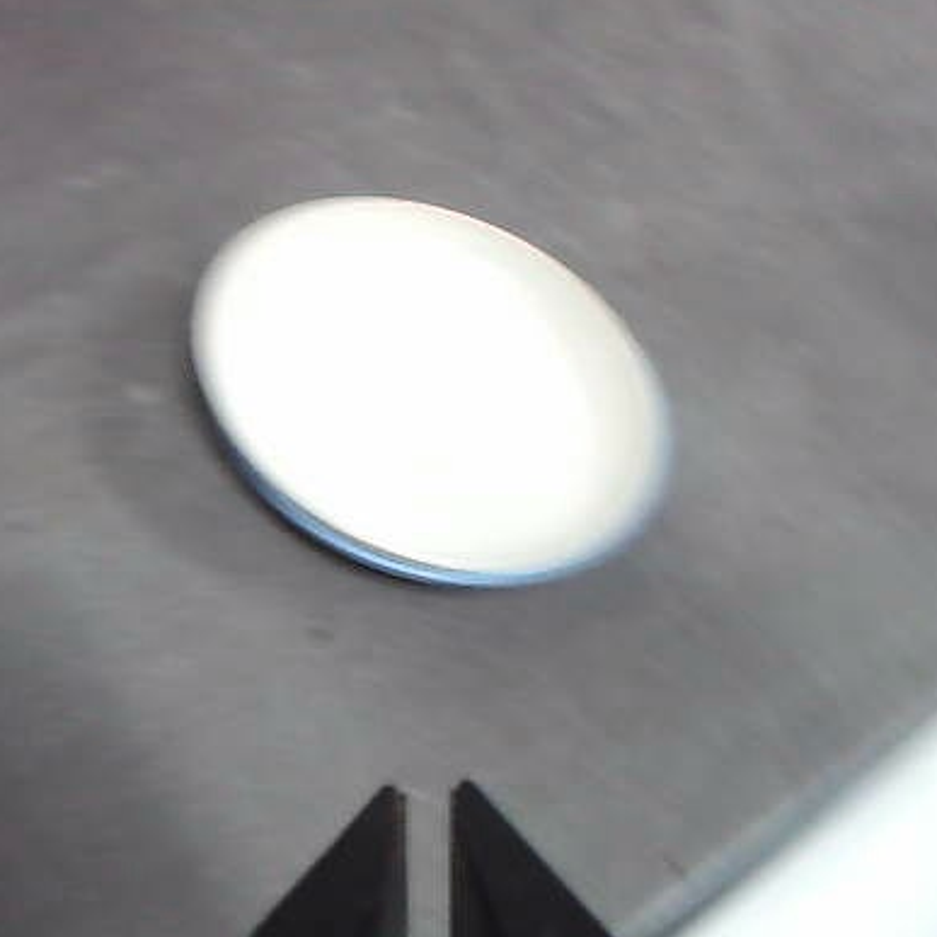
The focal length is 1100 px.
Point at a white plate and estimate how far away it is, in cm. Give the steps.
Pixel: (424, 386)
Opposite edges: (193, 317), (664, 473)
Apparent size = √((664 − 193)² + (473 − 317)²) = 496 px
Actual size ≈ 21.4 cm
Depth = focal length × actual size ÷ apparent size = 1100 × 21.4 ÷ 496 = 47.5 cm
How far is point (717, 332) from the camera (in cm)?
56.6
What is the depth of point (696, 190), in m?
0.63
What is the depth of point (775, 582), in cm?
48.6
